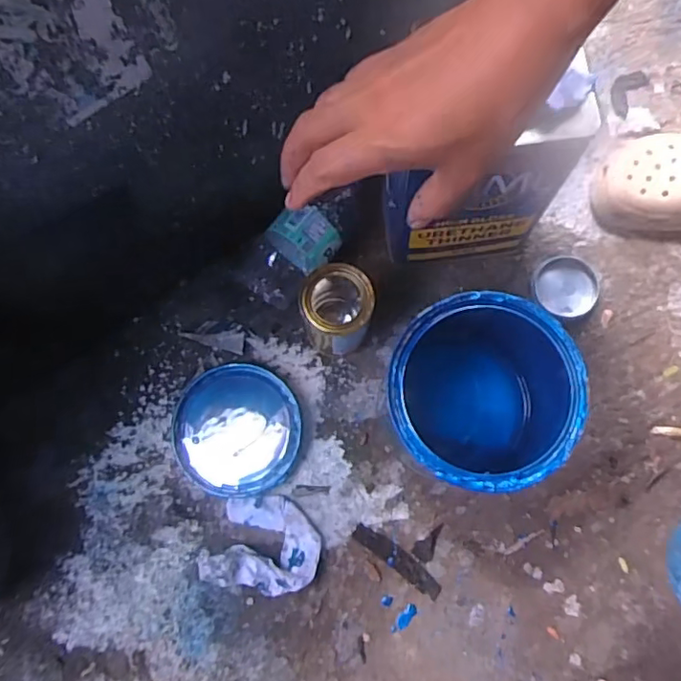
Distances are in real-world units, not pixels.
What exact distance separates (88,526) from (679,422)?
0.683 m

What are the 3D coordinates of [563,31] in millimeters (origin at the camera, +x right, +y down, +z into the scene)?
(99, -137, 258)

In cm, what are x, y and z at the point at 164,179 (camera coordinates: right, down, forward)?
(-15.2, -13.8, 50.1)

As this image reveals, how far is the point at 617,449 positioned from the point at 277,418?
1.278ft

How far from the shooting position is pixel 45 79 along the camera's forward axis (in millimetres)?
350

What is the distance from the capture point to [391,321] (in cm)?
70.4

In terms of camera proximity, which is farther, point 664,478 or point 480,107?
point 664,478

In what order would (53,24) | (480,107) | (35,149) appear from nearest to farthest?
(480,107)
(53,24)
(35,149)

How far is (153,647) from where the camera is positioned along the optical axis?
62.4cm

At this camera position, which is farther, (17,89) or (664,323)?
(664,323)

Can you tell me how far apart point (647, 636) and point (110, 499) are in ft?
1.984

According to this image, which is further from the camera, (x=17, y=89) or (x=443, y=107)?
(x=17, y=89)

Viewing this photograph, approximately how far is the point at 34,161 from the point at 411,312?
0.436 metres

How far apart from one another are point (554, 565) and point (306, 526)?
0.273 meters

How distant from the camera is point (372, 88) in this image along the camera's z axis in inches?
12.04

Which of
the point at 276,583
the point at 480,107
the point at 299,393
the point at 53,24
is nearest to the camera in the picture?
the point at 480,107

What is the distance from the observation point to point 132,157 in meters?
0.451

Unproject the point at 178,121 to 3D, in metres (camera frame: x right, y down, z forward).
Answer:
(-0.125, -0.168, 0.448)

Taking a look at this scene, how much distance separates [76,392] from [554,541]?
1.871 feet

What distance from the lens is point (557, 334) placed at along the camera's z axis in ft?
1.594

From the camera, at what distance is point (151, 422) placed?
68.0 cm

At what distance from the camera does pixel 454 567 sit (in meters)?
0.633

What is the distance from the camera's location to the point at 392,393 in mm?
487
